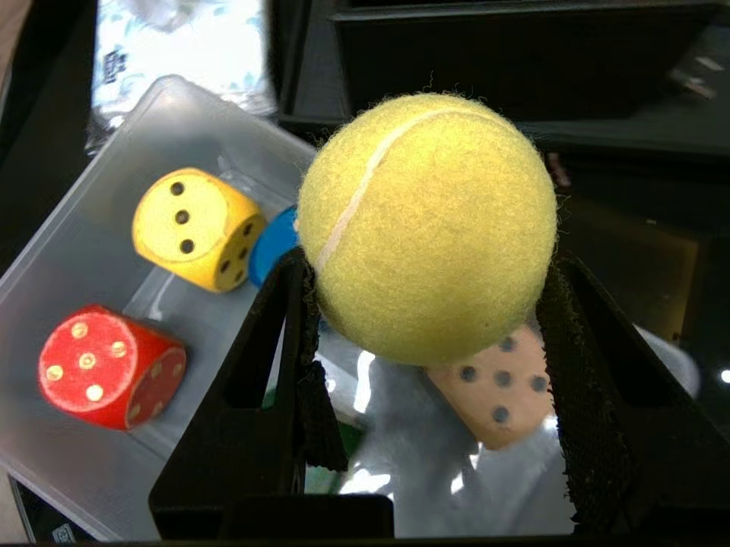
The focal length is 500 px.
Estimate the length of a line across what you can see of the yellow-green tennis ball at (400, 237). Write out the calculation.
Physical span ≈ 5.1 cm
Edges: (313, 267), (553, 186)
Apparent span = √((553 - 313)² + (267 - 186)²) = 253 px
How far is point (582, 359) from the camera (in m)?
0.083
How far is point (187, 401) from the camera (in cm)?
27.1
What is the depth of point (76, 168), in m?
0.308
